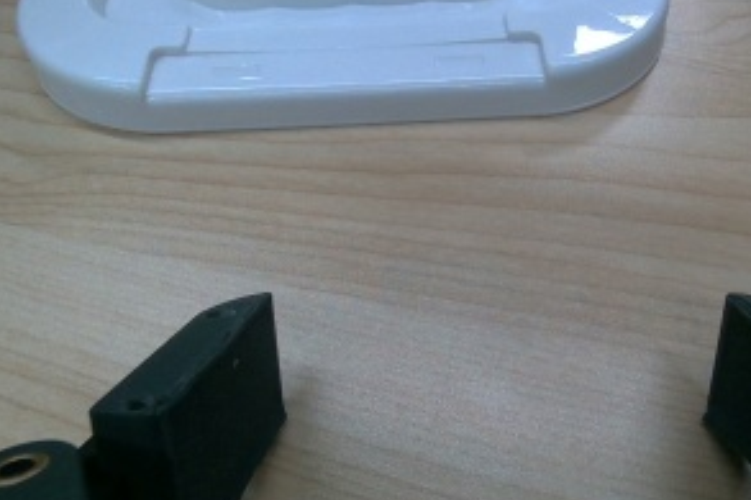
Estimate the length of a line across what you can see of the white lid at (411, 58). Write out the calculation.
Actual span ≈ 15.2 cm
Edges: (29, 58), (654, 58)
Span in pixels = 654 − 29 = 625 px
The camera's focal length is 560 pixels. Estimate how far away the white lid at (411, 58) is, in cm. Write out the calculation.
Depth = focal length × actual span ÷ span in pixels = 560 × 15.2 ÷ 625 = 13.6 cm
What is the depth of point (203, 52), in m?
0.134
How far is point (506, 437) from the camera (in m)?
0.100
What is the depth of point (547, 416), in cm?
10.2
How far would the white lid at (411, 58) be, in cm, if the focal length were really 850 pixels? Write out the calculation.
Depth = focal length × actual span ÷ span in pixels = 850 × 15.2 ÷ 625 = 20.7 cm
